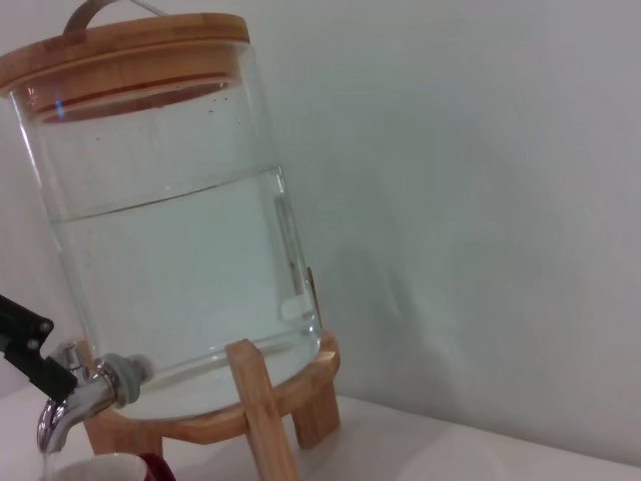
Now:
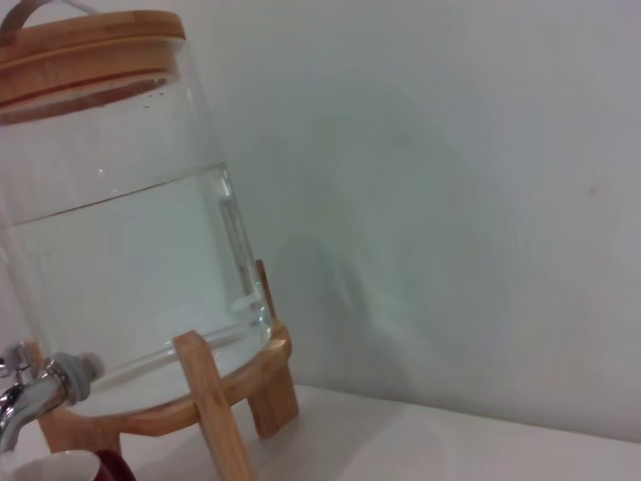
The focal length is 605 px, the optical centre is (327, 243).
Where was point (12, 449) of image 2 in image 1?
[59, 450]
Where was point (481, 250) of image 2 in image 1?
[542, 268]
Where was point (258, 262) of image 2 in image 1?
[308, 269]
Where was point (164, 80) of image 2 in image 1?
[226, 84]
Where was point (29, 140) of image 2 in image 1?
[92, 140]
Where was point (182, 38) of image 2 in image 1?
[247, 42]
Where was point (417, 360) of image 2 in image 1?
[466, 378]
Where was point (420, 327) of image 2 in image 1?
[471, 344]
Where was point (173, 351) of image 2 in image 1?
[221, 357]
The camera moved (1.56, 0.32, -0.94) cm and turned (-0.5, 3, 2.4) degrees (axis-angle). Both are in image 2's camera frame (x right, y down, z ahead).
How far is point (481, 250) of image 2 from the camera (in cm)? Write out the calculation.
In image 1: (542, 268)
Lens distortion: small
With the camera's turn undone = (542, 268) rotated by (0.5, -3, -2.4) degrees = (508, 254)
Parallax in x = 508 − 481 = 27 px
Pixels from centre = 508 − 327 = 181 px
Depth = (focal length × move right − pixels from centre × move ahead) / parallax = (605 × 1.56 − 181 × (-0.94)) / 27 = (943.8 − (-170.14)) / 27 = 1113.94 / 27 = 41.3 cm
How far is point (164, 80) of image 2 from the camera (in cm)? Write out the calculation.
In image 1: (226, 84)
Lens distortion: small
With the camera's turn undone = (226, 84) rotated by (0.5, -3, -2.4) degrees = (186, 82)
Parallax in x = 186 − 164 = 22 px
Pixels from centre = 186 − 327 = -141 px
Depth = (focal length × move right − pixels from centre × move ahead) / parallax = (605 × 1.56 − (-141) × (-0.94)) / 22 = (943.8 − 132.54) / 22 = 811.26 / 22 = 36.9 cm
